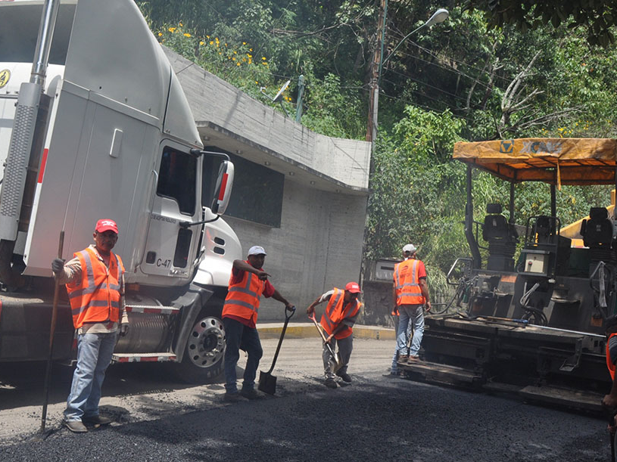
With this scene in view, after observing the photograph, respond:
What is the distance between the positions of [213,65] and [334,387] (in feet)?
33.6

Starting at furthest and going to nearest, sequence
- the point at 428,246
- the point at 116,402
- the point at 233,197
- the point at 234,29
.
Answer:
1. the point at 234,29
2. the point at 428,246
3. the point at 233,197
4. the point at 116,402

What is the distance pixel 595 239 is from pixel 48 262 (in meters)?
6.11

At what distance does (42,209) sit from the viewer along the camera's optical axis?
546 centimetres

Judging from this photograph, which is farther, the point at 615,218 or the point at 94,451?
the point at 615,218

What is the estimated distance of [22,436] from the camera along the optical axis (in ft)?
15.9

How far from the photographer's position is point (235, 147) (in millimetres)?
12510

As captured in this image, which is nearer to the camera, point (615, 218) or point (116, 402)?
point (116, 402)

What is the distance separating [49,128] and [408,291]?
5352mm

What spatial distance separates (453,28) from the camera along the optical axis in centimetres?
2012

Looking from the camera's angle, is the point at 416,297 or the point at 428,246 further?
the point at 428,246

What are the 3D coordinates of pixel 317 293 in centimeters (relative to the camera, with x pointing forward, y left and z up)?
(1609, -21, -145)

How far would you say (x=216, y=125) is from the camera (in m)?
11.1

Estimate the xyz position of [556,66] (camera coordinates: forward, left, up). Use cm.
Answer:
(2115, -733, 484)

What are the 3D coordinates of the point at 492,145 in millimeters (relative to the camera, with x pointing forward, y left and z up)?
(8874, -2293, 1063)

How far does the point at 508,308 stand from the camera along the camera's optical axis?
9032 millimetres

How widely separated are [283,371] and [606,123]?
18288 mm

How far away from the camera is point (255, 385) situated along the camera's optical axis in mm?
7688

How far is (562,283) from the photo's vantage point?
28.1 ft

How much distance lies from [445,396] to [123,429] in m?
3.98

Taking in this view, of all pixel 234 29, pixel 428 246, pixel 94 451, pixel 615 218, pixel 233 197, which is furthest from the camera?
pixel 234 29

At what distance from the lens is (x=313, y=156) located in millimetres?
15663

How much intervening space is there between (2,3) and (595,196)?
51.5 feet
